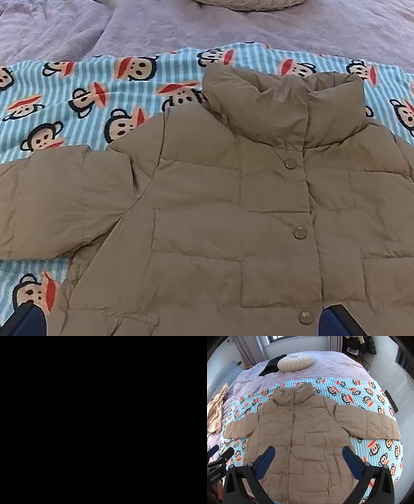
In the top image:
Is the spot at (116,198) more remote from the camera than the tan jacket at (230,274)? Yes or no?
yes
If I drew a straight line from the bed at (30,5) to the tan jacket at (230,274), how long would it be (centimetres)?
97.2 cm
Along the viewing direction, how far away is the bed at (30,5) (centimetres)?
81.2 cm
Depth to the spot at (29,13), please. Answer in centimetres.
79.0 cm
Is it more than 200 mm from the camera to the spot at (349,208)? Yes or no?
yes
